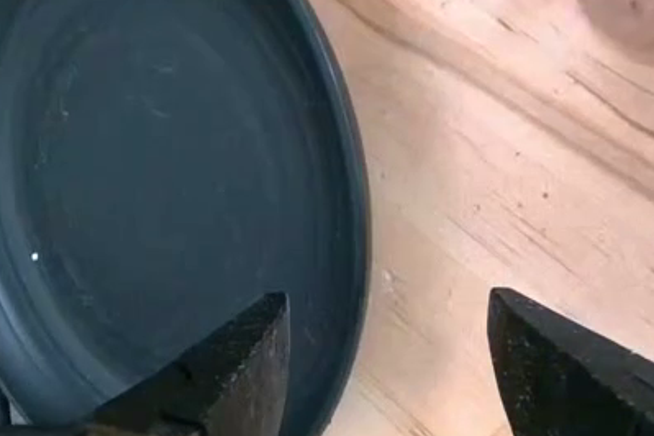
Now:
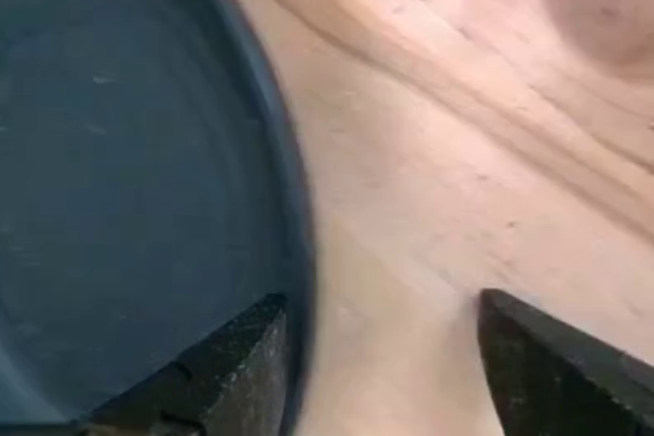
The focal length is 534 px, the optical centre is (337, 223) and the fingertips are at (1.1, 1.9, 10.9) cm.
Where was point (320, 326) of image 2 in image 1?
[367, 290]
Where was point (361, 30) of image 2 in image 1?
[408, 21]
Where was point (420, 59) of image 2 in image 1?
[463, 48]
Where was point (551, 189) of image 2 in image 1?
[580, 163]
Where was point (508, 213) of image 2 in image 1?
[541, 185]
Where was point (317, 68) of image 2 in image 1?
[365, 54]
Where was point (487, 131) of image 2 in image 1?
[523, 112]
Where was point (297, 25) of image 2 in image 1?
[348, 16]
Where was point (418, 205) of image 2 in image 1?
[458, 178]
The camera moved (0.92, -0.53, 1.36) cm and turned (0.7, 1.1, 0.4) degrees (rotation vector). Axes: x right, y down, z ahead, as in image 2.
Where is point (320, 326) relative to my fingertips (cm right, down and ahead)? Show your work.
Same point in image 1: (367, 290)
Lens distortion: small
Without the rotation = (367, 290) rotated by (-0.7, -1.1, -0.4) degrees = (357, 296)
Disparity in x = 357 − 320 = 37 px
Pixels from centre = 357 − 337 = 20 px
Depth = (focal length × move right − pixels from centre × move ahead) ÷ disparity = (534 × 0.92 − 20 × 1.36) ÷ 37 = (491.28 − 27.2) ÷ 37 = 464.08 ÷ 37 = 12.5 cm
Right of the camera = (x − centre x) × depth ÷ focal length = (320 − 337) × 12.5 ÷ 534 = -0.4 cm
Down from the camera = (y − centre y) × depth ÷ focal length = (326 − 223) × 12.5 ÷ 534 = 2.4 cm
Offset = (right, down, depth) − fingertips = (-0.4, 2.4, 12.5) − (1.1, 1.9, 10.9) = (-1.5, 0.5, 1.6) cm
Is that point where the fingertips would close? maybe
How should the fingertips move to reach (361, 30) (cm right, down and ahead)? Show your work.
Same point in image 1: (408, 21)
Lens distortion: small
Without the rotation = (408, 21) rotated by (-0.7, -1.1, -0.4) degrees = (396, 28)
Disparity in x = 396 − 361 = 35 px
Pixels from centre = 396 − 337 = 59 px
Depth = (focal length × move right − pixels from centre × move ahead) ÷ disparity = (534 × 0.92 − 59 × 1.36) ÷ 35 = (491.28 − 80.24) ÷ 35 = 411.04 ÷ 35 = 11.7 cm
Right of the camera = (x − centre x) × depth ÷ focal length = (361 − 337) × 11.7 ÷ 534 = 0.5 cm
Down from the camera = (y − centre y) × depth ÷ focal length = (30 − 223) × 11.7 ÷ 534 = -4.2 cm
Offset = (right, down, depth) − fingertips = (0.5, -4.2, 11.7) − (1.1, 1.9, 10.9) = (-0.6, -6.1, 0.8) cm
Is that point where the fingertips would close? no
